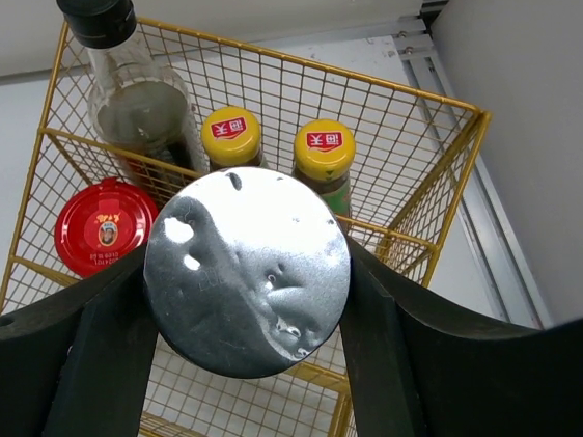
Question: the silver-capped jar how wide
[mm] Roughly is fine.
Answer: 55 millimetres.

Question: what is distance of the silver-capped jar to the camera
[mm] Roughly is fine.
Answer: 109 millimetres.

